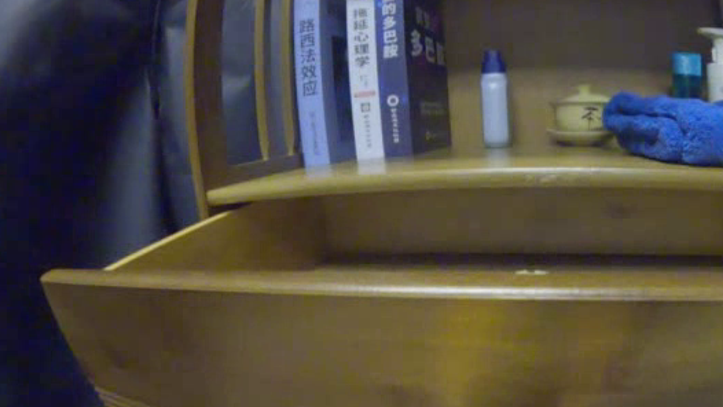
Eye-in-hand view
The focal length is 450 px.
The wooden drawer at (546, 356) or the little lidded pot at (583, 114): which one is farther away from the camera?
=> The little lidded pot
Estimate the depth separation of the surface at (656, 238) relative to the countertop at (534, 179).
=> 86 millimeters
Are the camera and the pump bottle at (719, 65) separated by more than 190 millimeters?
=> Yes
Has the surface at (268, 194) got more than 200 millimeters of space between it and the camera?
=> Yes
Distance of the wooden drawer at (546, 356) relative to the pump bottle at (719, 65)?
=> 519 millimeters
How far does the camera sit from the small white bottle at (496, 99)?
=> 500 millimeters
